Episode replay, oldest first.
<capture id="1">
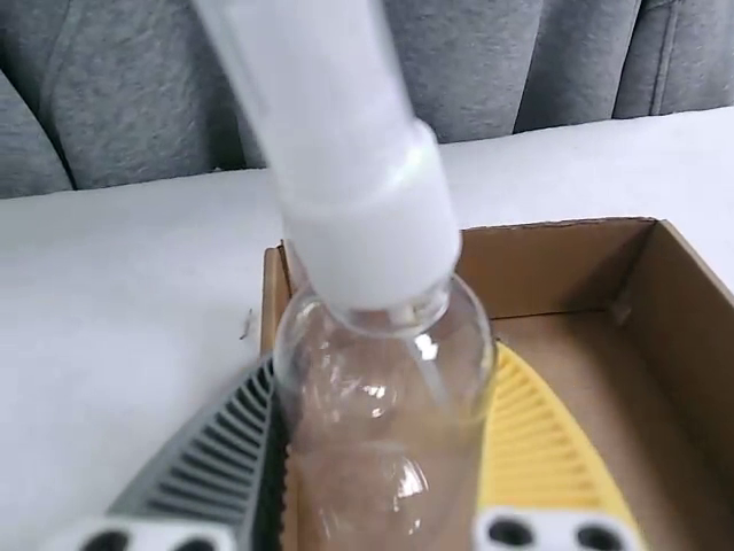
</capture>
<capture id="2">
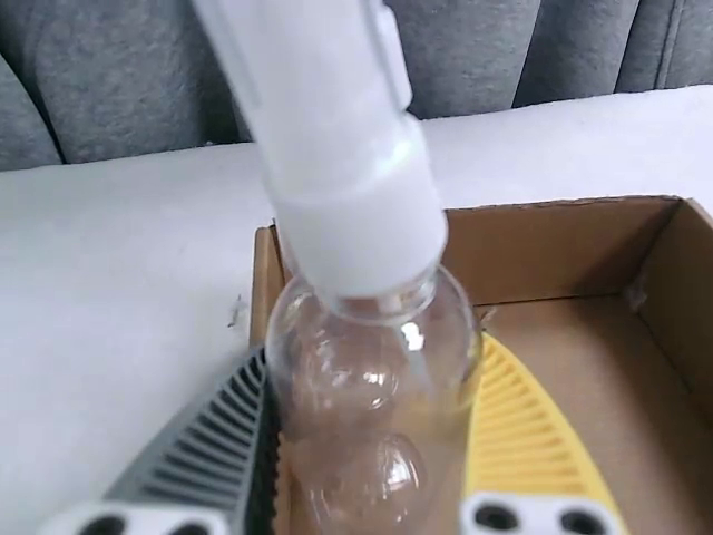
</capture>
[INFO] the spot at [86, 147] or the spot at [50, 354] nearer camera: The spot at [50, 354].
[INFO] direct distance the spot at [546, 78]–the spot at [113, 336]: 0.363 m.
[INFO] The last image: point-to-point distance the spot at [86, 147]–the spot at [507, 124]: 0.300 m.
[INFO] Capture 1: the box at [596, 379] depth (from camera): 0.228 m.
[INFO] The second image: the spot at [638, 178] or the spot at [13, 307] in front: The spot at [13, 307].
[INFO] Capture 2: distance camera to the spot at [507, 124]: 0.370 m.
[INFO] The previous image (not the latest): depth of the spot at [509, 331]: 0.248 m.
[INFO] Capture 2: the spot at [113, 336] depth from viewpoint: 0.233 m.
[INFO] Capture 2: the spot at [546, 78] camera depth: 0.403 m.
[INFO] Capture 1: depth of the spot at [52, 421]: 0.208 m.
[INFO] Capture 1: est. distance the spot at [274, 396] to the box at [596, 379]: 0.171 m.
